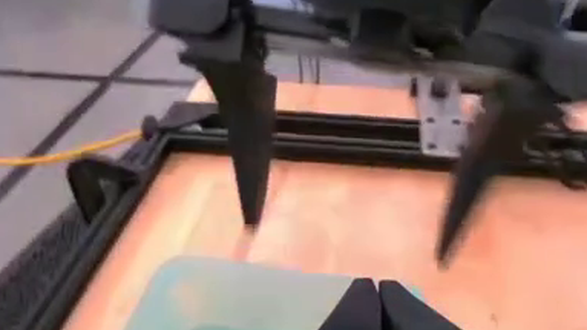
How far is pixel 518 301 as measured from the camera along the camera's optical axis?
381mm

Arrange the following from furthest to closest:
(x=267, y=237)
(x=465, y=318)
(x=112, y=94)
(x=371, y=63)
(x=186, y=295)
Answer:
1. (x=112, y=94)
2. (x=267, y=237)
3. (x=186, y=295)
4. (x=465, y=318)
5. (x=371, y=63)

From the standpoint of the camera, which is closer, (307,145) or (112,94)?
(307,145)

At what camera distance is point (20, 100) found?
2.616 metres

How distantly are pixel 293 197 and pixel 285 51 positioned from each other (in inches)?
11.74

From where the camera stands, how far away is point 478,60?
0.182m

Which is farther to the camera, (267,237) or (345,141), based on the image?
(345,141)

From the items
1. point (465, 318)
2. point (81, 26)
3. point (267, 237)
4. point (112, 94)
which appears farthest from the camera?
point (81, 26)

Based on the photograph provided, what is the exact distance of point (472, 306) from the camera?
1.245 feet

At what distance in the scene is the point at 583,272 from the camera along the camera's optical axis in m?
0.400

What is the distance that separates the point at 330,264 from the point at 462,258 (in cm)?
11.6

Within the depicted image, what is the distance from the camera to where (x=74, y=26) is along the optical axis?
3372 mm

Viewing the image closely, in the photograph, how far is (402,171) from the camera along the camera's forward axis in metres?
0.528

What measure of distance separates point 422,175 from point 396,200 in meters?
0.051

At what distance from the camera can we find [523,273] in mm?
403

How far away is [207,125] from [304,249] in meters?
0.222

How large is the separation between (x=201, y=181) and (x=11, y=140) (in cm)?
214.5

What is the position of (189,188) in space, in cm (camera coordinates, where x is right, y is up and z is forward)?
(-10.6, -2.5, 52.3)

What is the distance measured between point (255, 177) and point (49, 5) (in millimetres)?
4019

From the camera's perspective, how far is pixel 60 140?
2327 millimetres

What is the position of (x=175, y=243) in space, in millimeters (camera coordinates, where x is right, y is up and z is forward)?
(-107, -72, 459)

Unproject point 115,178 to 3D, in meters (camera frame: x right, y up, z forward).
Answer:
(-0.175, -0.015, 0.506)

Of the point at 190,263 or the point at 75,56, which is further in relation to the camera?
the point at 75,56
